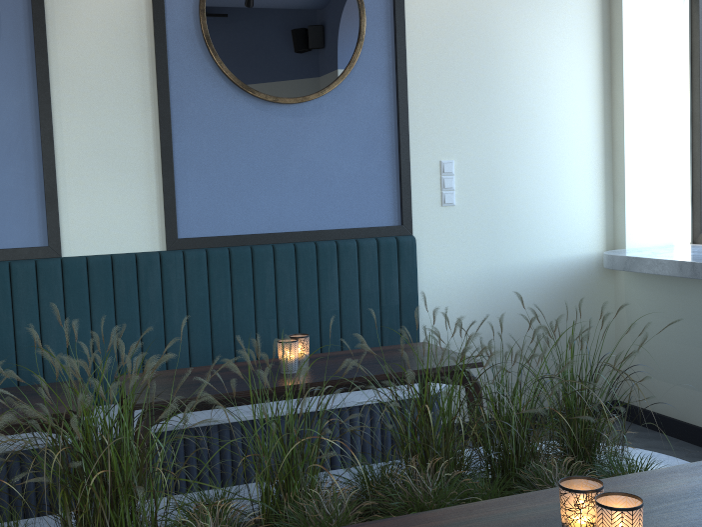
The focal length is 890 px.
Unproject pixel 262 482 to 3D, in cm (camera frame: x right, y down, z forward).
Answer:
(-23, 57, 232)

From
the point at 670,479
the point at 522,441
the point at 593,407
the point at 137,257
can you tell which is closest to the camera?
the point at 670,479

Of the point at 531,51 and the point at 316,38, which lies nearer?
the point at 316,38

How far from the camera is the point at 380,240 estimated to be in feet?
15.0

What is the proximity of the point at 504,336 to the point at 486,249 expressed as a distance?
1.65 ft

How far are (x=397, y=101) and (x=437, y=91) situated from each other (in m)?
0.25

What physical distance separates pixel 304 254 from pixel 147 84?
111cm

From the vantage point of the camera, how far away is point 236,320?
4322 millimetres

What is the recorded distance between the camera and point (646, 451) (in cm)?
305

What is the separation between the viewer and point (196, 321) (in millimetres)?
4250

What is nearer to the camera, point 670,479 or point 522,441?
point 670,479

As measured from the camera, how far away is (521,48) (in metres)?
4.89

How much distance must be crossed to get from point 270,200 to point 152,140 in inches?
25.4

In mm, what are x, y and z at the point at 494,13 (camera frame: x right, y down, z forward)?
(780, -1354, 4815)

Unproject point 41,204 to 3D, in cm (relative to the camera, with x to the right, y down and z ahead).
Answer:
(-142, -27, 403)

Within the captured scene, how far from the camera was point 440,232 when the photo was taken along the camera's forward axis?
478cm

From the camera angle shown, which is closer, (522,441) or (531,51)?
(522,441)

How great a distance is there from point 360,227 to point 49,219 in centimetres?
155

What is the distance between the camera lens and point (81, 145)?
4.08 m

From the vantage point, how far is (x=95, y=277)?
4.07 m

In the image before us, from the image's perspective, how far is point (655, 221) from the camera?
16.9 ft

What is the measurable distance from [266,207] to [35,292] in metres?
1.17

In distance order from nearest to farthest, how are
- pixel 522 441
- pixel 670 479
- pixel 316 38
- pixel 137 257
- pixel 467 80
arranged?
1. pixel 670 479
2. pixel 522 441
3. pixel 137 257
4. pixel 316 38
5. pixel 467 80
